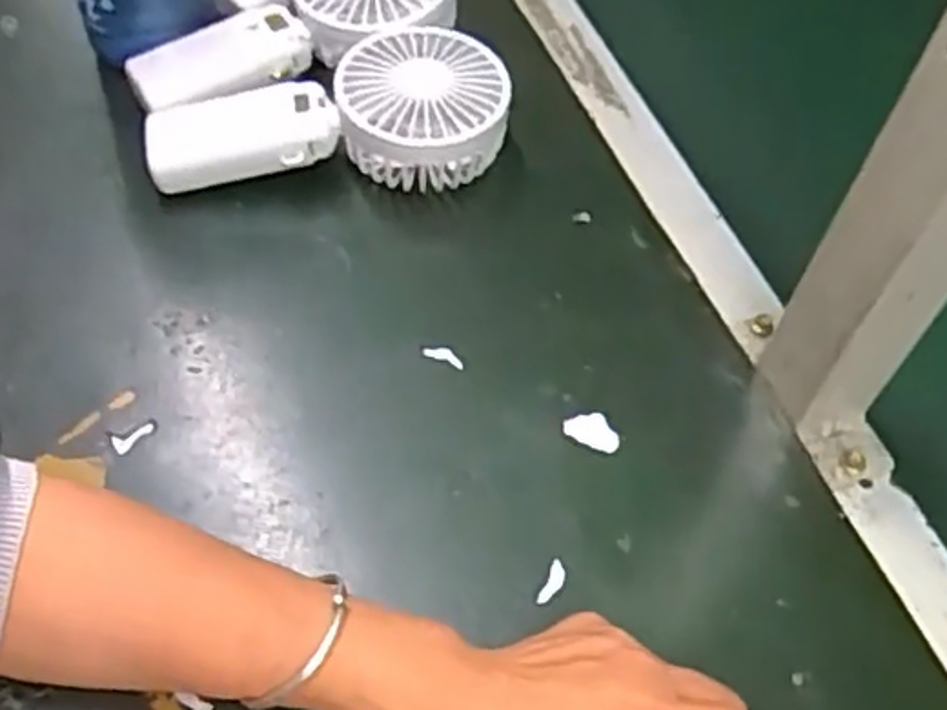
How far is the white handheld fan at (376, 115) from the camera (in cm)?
53.5
